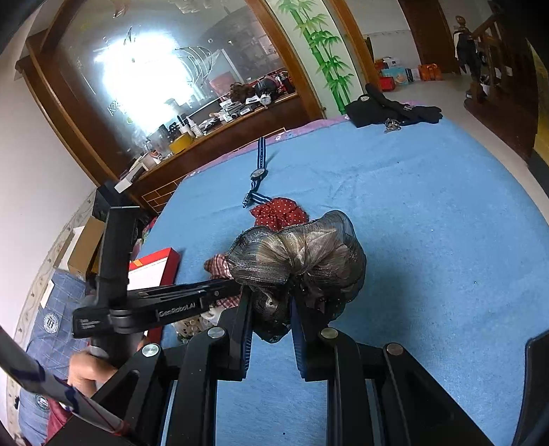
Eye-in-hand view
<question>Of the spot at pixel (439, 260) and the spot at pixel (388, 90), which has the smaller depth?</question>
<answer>The spot at pixel (439, 260).</answer>
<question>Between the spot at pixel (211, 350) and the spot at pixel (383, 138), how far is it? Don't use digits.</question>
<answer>Fifty centimetres.</answer>
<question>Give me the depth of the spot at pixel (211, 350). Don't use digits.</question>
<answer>Six centimetres.</answer>
